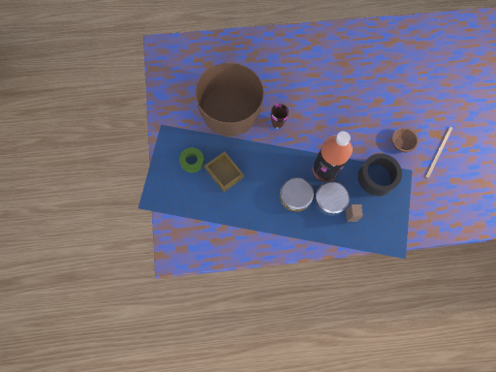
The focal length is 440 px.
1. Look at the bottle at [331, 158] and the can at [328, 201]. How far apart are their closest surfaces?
Approx. 9 millimetres.
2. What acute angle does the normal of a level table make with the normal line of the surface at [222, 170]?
Approx. 0°.
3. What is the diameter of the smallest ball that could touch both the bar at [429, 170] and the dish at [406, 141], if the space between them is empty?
Approx. 61 millimetres.
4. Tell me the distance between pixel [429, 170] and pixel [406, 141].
Approx. 100 millimetres.
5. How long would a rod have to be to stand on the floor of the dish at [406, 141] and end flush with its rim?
Approx. 23 millimetres.
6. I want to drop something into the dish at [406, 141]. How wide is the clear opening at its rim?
Approx. 62 millimetres.
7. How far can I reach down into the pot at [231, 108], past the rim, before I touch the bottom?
Approx. 94 millimetres.
